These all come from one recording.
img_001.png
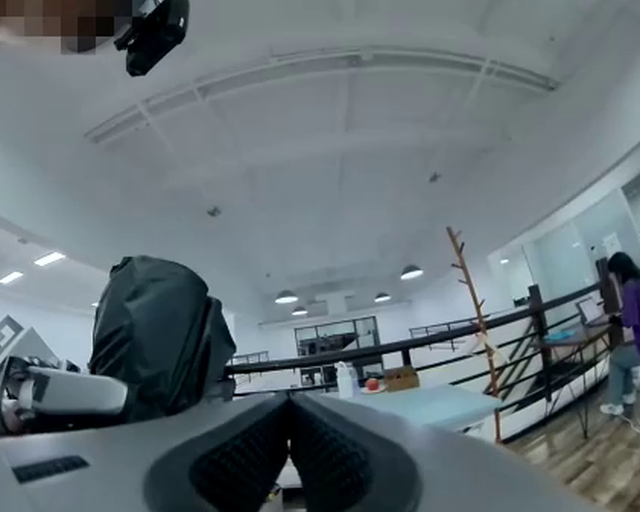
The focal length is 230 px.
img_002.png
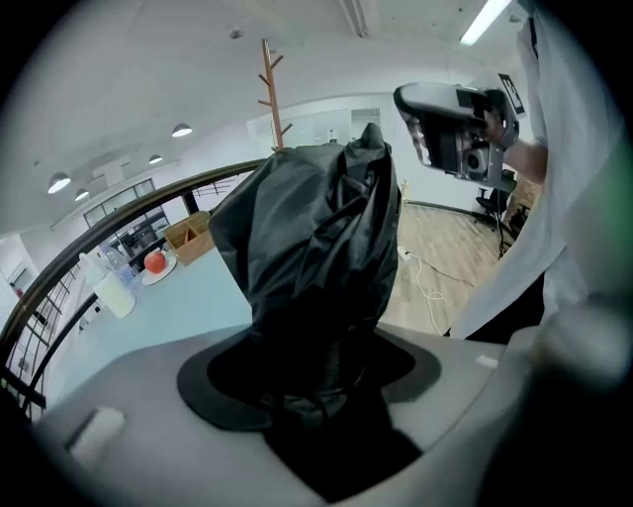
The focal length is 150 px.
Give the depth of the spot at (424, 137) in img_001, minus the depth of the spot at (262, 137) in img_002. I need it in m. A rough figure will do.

-0.5m

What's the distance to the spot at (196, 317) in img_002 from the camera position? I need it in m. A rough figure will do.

about 0.3m

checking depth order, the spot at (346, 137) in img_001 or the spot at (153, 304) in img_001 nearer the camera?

the spot at (153, 304) in img_001

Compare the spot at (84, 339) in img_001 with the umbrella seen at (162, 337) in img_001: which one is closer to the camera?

the umbrella seen at (162, 337) in img_001

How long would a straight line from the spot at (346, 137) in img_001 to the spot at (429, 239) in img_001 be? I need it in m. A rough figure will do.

about 4.0m

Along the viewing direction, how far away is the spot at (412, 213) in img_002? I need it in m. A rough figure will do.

about 2.3m

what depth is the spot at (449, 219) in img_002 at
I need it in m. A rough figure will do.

about 2.1m

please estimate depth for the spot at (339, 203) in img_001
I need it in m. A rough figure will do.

about 4.4m

